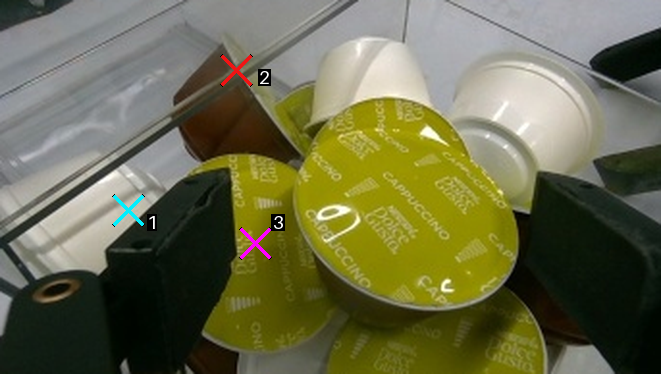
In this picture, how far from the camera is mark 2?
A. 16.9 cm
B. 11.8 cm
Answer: B.
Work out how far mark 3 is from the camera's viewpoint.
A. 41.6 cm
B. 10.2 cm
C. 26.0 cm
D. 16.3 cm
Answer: B.
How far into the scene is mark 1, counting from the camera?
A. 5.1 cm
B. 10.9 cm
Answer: B.
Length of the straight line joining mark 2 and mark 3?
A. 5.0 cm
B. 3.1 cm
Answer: A.
